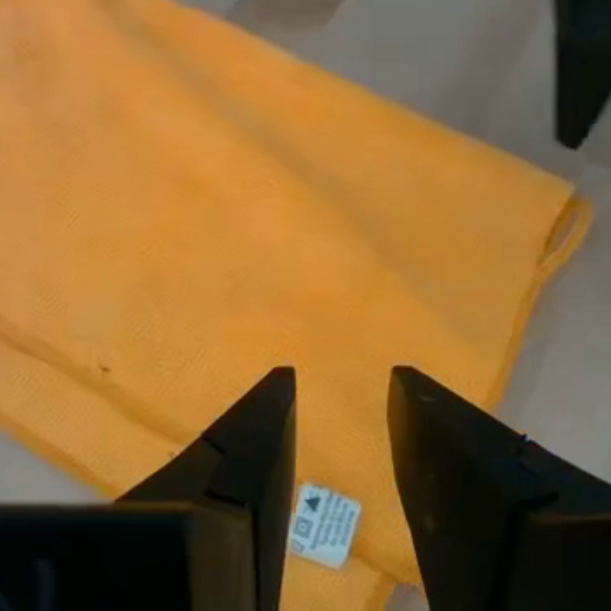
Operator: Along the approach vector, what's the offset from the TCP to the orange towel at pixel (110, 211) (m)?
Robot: 0.131
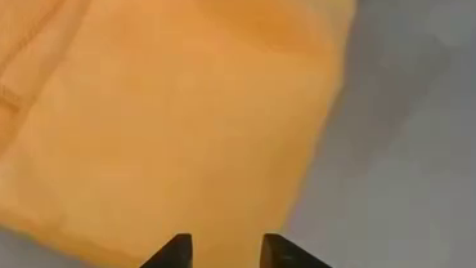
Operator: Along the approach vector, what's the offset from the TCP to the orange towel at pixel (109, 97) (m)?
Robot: 0.074
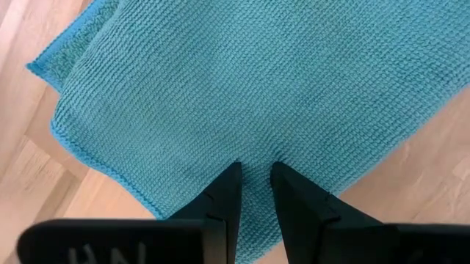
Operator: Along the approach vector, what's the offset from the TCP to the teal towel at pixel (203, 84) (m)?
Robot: 0.014
